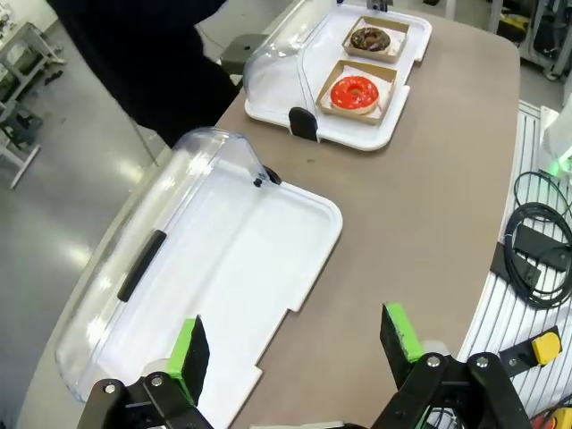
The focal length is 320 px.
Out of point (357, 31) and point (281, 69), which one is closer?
point (281, 69)

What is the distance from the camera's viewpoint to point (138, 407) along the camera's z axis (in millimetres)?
82

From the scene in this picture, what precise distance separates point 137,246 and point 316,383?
0.311 meters

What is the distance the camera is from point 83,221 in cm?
191.0

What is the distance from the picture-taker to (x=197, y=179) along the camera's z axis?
0.379 meters

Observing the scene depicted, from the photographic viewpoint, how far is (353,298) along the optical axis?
46.8 cm

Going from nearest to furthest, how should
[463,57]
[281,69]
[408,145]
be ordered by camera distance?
[281,69]
[408,145]
[463,57]

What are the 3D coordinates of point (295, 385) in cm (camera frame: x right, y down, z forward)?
(1.5, 24.4, 43.2)

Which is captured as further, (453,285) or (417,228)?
(417,228)

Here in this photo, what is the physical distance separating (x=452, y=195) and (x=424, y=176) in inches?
2.31

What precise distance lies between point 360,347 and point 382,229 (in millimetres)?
187

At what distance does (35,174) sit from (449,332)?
3.154 meters

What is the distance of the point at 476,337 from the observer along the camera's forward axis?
20.55 inches

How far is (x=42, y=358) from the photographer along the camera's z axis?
145.6 centimetres

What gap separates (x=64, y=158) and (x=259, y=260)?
2549mm

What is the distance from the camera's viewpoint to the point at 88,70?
277.7 cm

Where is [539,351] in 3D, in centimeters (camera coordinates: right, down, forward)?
(48.4, 25.3, 44.1)

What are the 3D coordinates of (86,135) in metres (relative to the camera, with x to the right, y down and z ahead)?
(-1.650, -0.692, 2.271)

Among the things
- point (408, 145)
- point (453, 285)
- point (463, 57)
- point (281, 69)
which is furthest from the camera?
point (463, 57)

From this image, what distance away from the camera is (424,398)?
0.246ft

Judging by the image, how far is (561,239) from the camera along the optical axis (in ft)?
1.768

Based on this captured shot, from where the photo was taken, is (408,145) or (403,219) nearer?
(403,219)

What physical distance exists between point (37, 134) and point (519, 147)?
12.239 feet
